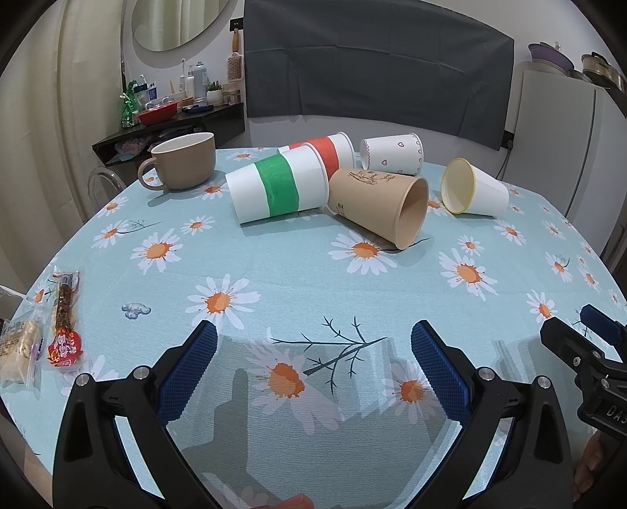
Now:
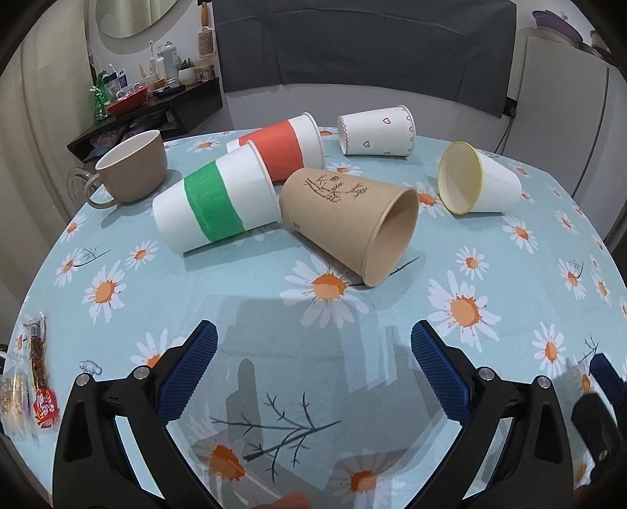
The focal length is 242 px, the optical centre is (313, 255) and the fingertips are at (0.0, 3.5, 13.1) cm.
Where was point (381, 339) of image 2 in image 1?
[408, 285]
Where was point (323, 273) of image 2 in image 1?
[360, 242]
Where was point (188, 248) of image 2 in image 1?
[246, 220]
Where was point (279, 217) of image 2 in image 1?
[325, 201]
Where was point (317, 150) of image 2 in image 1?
[350, 161]
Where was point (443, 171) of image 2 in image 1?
[444, 184]
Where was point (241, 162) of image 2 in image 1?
[303, 155]
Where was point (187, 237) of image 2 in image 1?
[253, 207]
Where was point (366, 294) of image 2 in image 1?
[394, 256]
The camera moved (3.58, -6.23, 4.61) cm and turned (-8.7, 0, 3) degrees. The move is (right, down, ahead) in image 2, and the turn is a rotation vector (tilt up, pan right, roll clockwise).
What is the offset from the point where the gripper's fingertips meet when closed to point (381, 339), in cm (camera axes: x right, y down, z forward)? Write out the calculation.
Match in image 1: (408, 285)
Lens distortion: small
With the camera's turn undone = (408, 285) rotated by (8.7, 0, -3) degrees = (408, 243)
Disparity in y = 243 - 339 = -96 px
Pixels from centre = 243 - 255 = -12 px
Depth = (focal length * move down - pixels from centre * move ahead) / disparity = (242 * (-6.23) - (-12) * 4.61) / (-96) = (-1507.66 - (-55.32)) / (-96) = -1452.34 / (-96) = 15.1 cm
Right of the camera: about 4.6 cm
Down from the camera: about 5.7 cm
Offset = (right, down, depth) - fingertips = (4.6, 5.7, 15.1) - (0.0, 3.5, 13.1) = (4.6, 2.2, 2.0) cm
Is that point where the fingertips would close? no
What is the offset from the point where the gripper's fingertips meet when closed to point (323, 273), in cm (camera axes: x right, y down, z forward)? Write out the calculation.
Match in image 1: (360, 242)
Lens distortion: small
With the camera's turn undone = (360, 242) rotated by (8.7, 0, -3) degrees = (359, 202)
Disparity in y = 202 - 273 = -71 px
Pixels from centre = 202 - 255 = -53 px
Depth = (focal length * move down - pixels from centre * move ahead) / disparity = (242 * (-6.23) - (-53) * 4.61) / (-71) = (-1507.66 - (-244.33)) / (-71) = -1263.33 / (-71) = 17.8 cm
Right of the camera = (x - centre x) * depth / focal length = (323 - 313) * 17.8 / 242 = 0.7 cm
Down from the camera = (y - centre y) * depth / focal length = (273 - 255) * 17.8 / 242 = 1.3 cm
Offset = (right, down, depth) - fingertips = (0.7, 1.3, 17.8) - (0.0, 3.5, 13.1) = (0.7, -2.2, 4.7) cm
Is that point where the fingertips would close? no
